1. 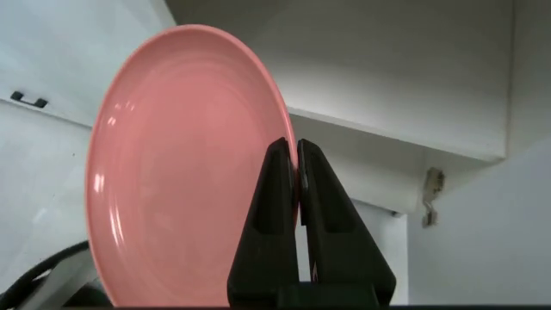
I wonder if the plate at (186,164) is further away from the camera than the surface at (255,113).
yep
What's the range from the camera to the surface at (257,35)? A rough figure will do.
approximately 41 centimetres
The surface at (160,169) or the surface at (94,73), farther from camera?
the surface at (94,73)
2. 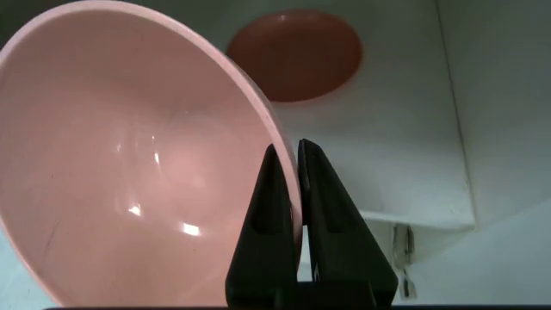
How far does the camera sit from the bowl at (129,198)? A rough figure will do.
approximately 17 centimetres
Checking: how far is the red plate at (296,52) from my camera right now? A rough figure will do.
approximately 34 centimetres
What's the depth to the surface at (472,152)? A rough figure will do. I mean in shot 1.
approximately 32 centimetres
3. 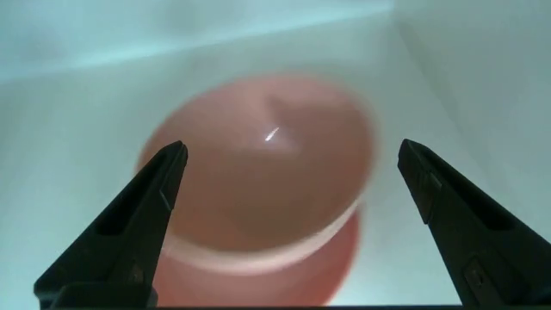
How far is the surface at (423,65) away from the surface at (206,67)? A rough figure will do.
approximately 25 centimetres
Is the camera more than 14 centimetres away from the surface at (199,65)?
yep
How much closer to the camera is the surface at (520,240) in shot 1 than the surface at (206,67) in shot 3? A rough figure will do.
9 centimetres
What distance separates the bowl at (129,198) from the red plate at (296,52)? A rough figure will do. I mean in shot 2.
approximately 26 centimetres
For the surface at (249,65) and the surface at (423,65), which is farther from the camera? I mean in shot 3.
the surface at (249,65)
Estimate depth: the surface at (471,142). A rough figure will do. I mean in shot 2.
approximately 25 centimetres
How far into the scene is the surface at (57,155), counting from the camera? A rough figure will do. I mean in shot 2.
approximately 14 centimetres
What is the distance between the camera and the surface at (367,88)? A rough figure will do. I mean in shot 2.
approximately 30 centimetres
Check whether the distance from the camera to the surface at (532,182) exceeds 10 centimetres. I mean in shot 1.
yep
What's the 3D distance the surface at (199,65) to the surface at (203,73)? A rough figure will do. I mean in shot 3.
approximately 2 centimetres
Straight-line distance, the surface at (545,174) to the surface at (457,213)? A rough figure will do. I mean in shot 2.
approximately 8 centimetres
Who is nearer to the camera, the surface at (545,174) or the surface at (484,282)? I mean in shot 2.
the surface at (545,174)
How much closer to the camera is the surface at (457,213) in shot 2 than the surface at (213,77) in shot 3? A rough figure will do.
10 centimetres
